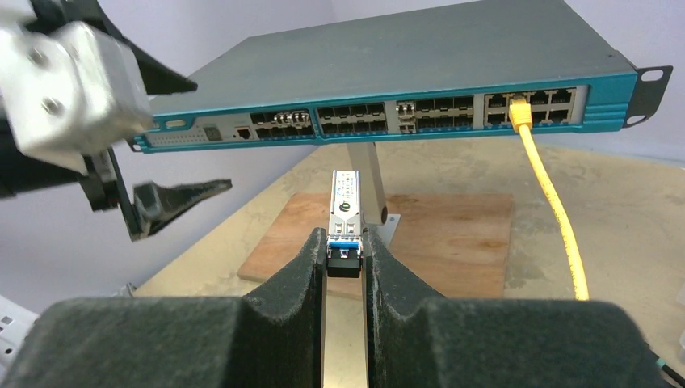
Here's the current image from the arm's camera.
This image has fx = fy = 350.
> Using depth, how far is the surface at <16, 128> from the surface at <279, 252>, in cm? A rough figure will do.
Estimated: 51 cm.
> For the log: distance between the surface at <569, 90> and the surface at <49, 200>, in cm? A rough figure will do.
They're about 77 cm apart.
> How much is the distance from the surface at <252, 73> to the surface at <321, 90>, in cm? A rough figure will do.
It comes to 13 cm.
